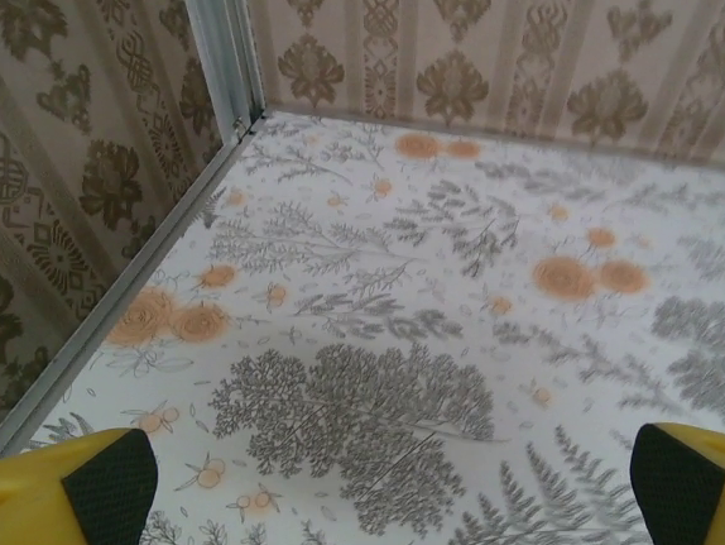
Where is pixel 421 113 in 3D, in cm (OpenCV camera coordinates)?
(5.9, -16.0, 49.1)

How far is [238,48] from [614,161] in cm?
35.7

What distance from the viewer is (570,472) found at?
0.246 m

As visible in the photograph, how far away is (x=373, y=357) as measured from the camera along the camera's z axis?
296 millimetres

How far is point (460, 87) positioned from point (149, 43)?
0.270 meters

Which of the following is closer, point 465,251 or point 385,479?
point 385,479

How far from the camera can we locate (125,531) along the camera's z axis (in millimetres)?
88

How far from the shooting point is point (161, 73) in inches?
16.35

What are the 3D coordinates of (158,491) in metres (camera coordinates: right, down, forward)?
(-0.101, 0.109, 0.248)

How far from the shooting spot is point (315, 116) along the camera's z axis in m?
0.525

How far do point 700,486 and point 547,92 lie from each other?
17.02 inches

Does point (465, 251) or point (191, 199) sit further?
point (191, 199)

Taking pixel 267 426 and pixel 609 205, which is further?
pixel 609 205

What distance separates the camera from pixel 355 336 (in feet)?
1.002

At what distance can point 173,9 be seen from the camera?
1.363 feet

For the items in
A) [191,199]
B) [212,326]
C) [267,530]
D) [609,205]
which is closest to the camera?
[267,530]

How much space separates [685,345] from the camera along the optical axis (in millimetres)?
293

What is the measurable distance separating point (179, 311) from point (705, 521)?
30.4 centimetres

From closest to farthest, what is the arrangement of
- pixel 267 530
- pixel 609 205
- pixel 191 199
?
1. pixel 267 530
2. pixel 609 205
3. pixel 191 199

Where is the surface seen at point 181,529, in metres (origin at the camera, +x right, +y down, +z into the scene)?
(-0.086, 0.122, 0.236)

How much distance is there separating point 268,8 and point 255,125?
0.353ft

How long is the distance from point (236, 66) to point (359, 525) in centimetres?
41.0

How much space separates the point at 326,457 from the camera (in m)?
0.256
